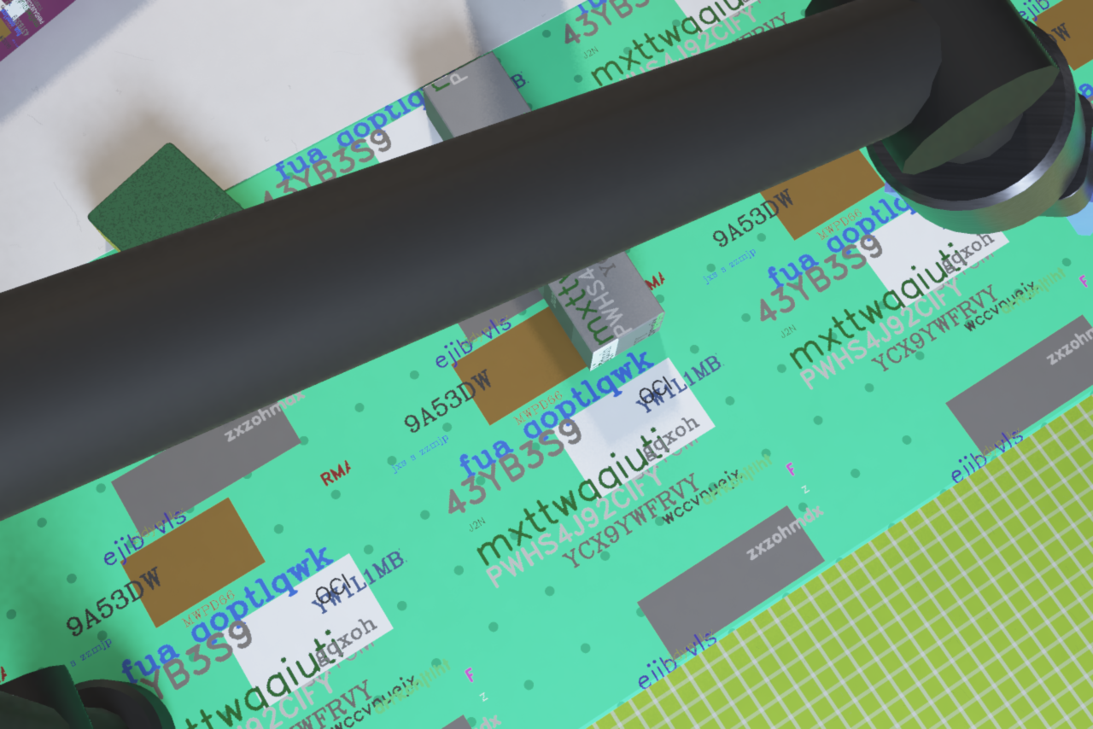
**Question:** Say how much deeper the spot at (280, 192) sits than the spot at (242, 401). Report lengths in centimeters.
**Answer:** 51.9

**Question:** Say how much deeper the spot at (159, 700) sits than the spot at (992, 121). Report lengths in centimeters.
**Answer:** 29.4

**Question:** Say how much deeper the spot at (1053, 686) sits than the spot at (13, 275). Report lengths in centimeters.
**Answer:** 66.5

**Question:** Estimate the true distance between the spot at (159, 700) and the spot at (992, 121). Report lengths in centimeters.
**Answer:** 52.1

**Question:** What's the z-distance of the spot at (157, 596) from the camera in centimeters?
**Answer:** 72.4

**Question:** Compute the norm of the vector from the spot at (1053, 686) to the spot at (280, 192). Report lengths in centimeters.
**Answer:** 106.8

